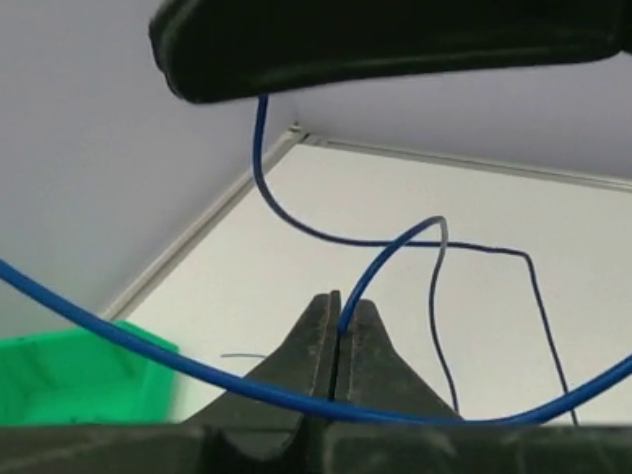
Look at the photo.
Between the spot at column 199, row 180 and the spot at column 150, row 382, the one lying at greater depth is the spot at column 199, row 180.
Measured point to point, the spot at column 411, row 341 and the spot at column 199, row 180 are 0.403 m apart.
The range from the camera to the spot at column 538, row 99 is 0.811 m.
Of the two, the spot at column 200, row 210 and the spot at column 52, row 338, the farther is the spot at column 200, row 210.
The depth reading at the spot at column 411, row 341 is 0.647 m.
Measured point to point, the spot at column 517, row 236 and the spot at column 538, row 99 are 0.203 m apart.
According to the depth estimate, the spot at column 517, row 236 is 0.732 m from the camera.
